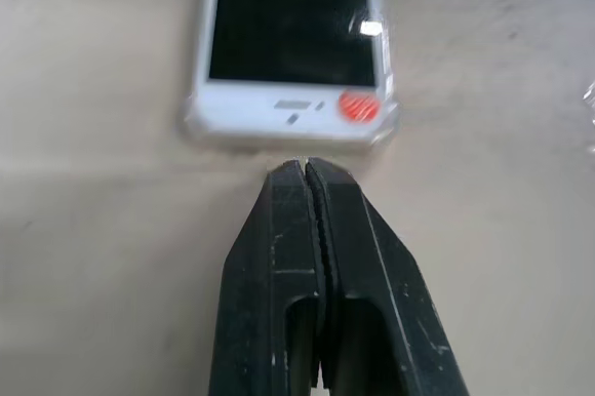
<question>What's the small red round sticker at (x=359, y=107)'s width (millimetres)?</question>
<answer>about 12 millimetres</answer>
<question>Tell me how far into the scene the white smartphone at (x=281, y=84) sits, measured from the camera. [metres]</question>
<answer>about 0.124 metres</answer>
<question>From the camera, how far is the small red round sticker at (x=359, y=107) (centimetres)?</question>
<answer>about 12.1 centimetres</answer>
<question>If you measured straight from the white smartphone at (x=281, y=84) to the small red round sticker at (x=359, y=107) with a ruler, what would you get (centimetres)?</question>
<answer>about 2.4 centimetres</answer>
